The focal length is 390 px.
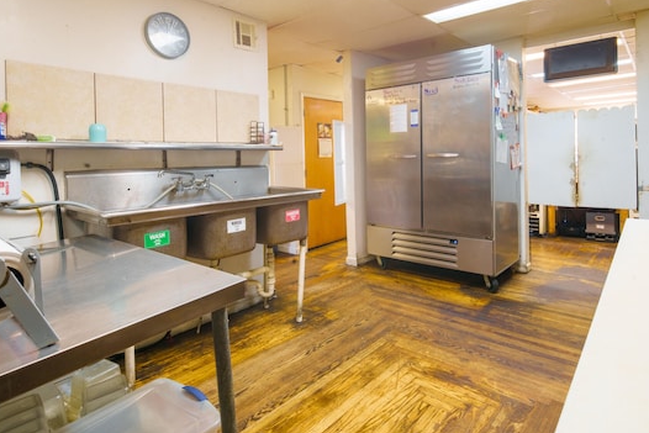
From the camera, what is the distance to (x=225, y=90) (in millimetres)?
2969

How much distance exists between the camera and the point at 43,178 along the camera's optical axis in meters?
2.17

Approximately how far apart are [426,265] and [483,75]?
1.96 metres

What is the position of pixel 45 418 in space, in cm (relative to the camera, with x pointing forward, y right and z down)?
(131, -89, 64)

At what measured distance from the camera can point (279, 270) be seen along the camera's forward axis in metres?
4.36

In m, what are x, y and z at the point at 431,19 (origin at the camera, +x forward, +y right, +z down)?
(3.29, 0.91, -1.69)

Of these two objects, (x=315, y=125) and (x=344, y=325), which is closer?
(x=344, y=325)

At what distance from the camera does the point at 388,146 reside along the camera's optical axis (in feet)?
13.0

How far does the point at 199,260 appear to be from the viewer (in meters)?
2.90

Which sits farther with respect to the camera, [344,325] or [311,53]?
[311,53]

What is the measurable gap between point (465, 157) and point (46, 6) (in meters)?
3.04

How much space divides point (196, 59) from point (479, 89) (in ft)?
7.33

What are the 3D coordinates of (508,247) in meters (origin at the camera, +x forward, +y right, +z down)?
(3.59, 1.72, 0.29)

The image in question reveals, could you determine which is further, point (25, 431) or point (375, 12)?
point (375, 12)

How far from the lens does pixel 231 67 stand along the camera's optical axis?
9.88 feet

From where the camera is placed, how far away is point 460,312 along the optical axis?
9.86ft

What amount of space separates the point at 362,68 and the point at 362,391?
3364mm

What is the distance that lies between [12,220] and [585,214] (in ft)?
20.7

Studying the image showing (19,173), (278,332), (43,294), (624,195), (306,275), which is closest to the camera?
(43,294)

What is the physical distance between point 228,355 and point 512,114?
3406 millimetres

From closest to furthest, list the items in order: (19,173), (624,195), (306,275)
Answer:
(19,173) < (306,275) < (624,195)

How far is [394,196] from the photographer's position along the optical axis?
3964 mm

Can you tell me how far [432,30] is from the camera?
11.7 ft
